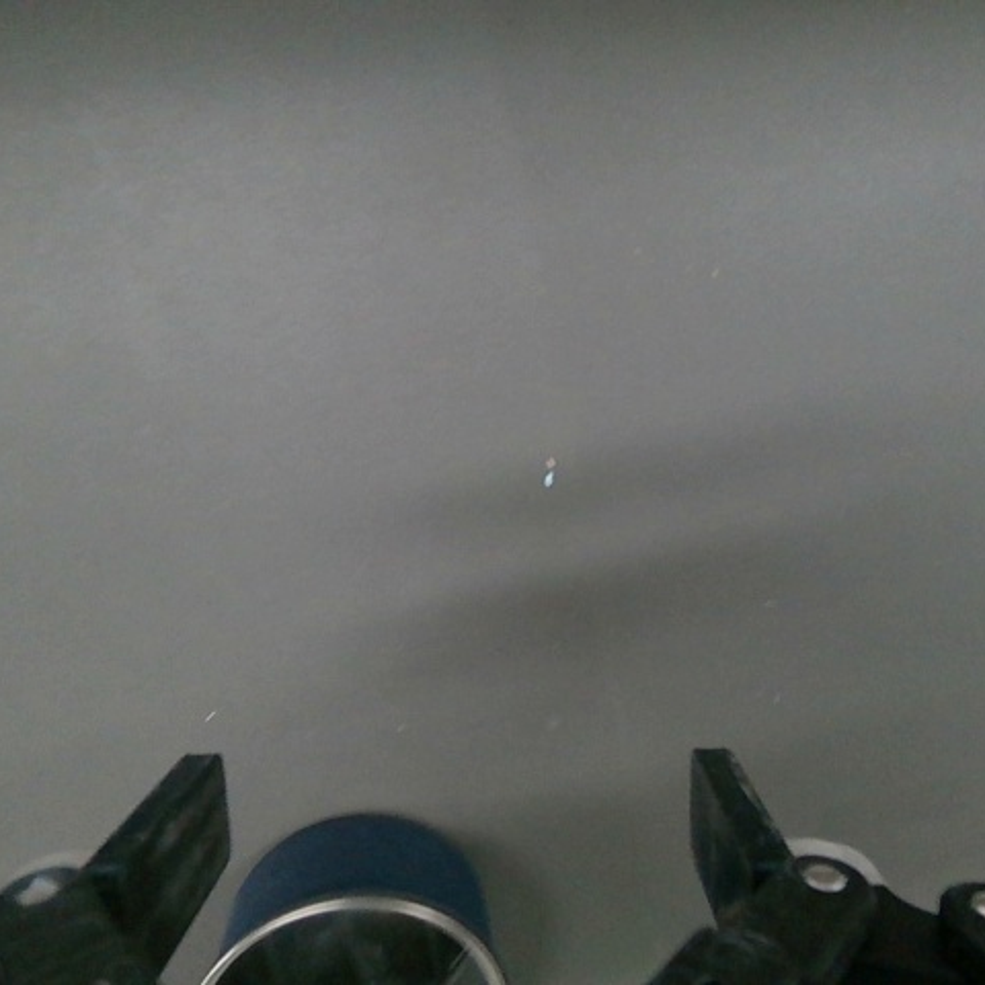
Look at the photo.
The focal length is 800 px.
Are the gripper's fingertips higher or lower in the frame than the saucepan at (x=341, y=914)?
higher
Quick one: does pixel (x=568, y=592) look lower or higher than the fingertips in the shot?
higher
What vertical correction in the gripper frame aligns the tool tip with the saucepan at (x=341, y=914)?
down: 0.175 m
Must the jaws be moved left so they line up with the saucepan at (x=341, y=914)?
yep
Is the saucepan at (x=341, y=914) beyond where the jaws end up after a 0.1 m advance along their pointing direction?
yep
